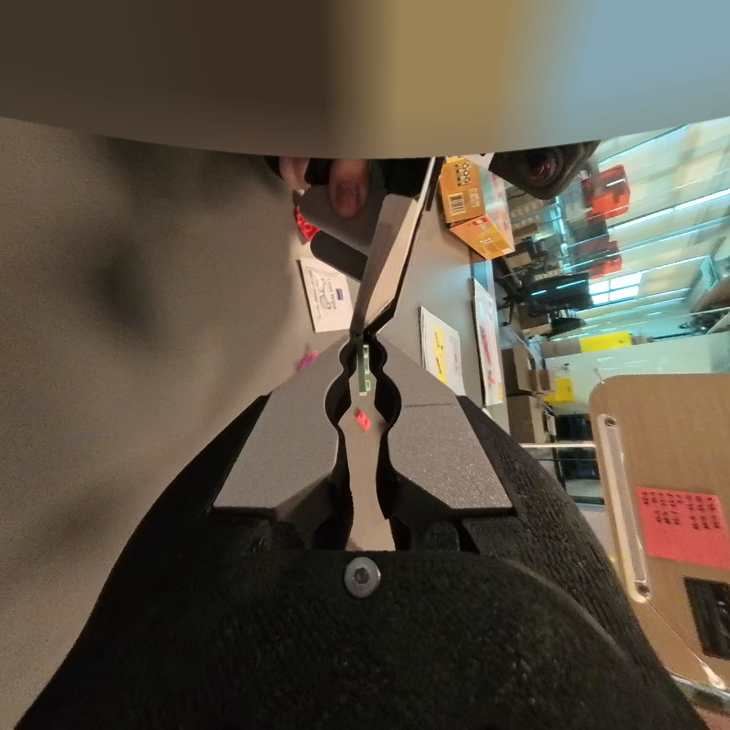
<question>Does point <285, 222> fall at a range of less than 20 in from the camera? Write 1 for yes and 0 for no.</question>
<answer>1</answer>
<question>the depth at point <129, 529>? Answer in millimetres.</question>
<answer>Close to 123 mm.</answer>
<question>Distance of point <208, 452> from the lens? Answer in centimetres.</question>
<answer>Around 7.8 cm.</answer>
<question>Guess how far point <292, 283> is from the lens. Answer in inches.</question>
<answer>The depth is 8.4 in.</answer>
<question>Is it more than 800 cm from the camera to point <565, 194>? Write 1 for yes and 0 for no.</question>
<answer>0</answer>
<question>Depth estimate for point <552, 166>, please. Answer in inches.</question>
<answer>Estimated at 7.1 in.</answer>
